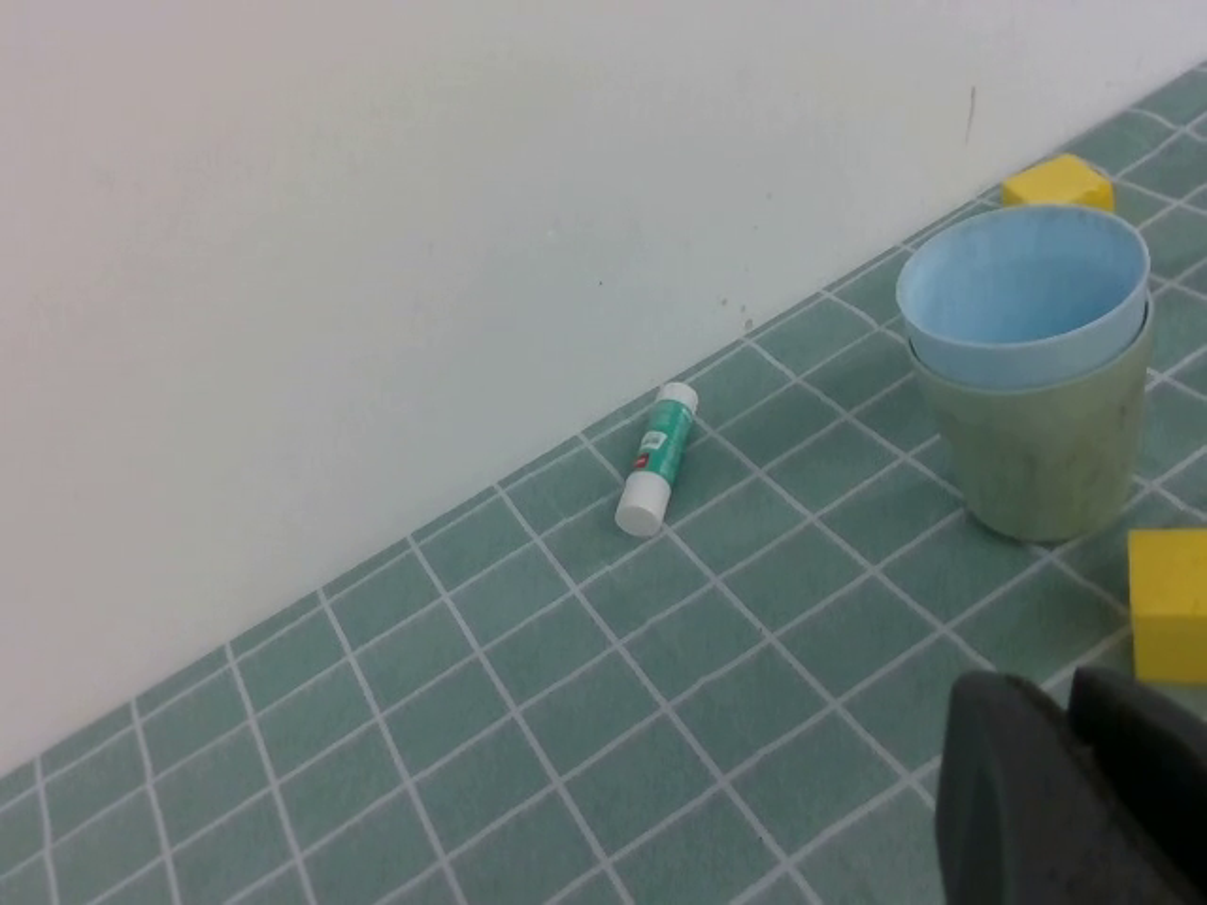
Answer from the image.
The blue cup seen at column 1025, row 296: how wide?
The blue cup seen at column 1025, row 296: about 0.078 m.
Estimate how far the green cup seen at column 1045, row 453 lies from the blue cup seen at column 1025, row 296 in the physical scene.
I'd say 0.066 m.
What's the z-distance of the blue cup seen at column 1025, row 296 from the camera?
0.414 m from the camera.
